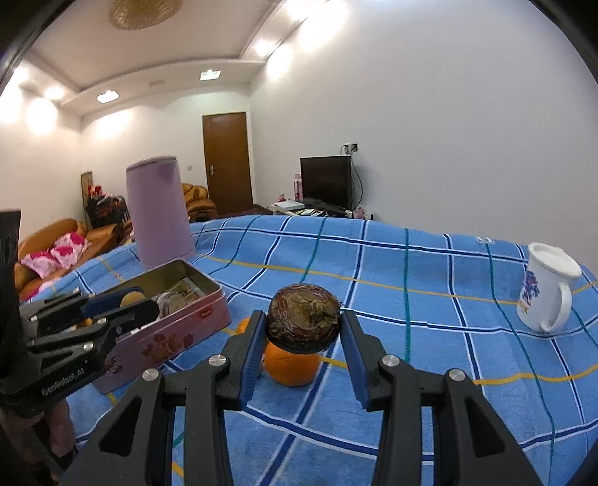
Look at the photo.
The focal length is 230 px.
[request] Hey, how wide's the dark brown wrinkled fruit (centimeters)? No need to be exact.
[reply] 4 centimetres.
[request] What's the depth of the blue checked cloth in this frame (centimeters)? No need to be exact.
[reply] 23 centimetres.
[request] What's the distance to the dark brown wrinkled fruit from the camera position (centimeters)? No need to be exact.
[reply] 11 centimetres.
